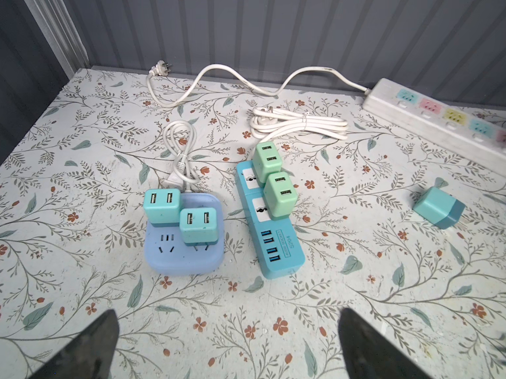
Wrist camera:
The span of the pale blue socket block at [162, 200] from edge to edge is 4 cm.
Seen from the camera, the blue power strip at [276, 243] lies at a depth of 27 cm.
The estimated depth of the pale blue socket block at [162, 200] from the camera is 25 cm.
